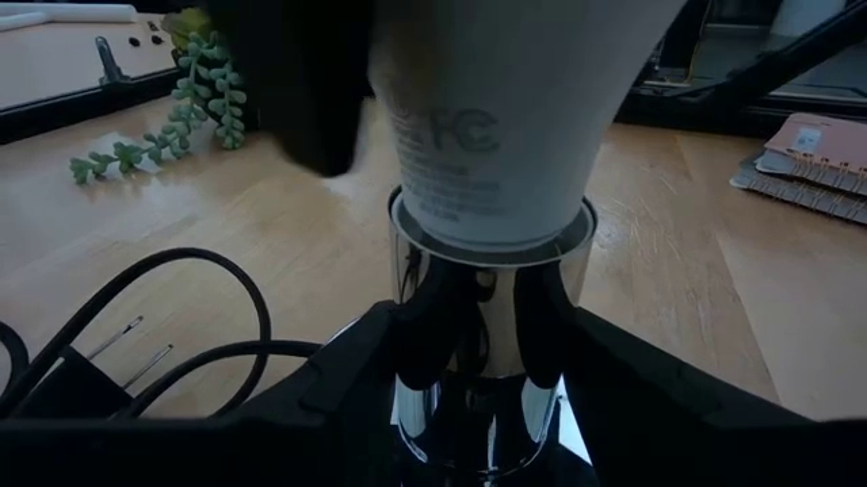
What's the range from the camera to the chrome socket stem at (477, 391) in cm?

about 9 cm

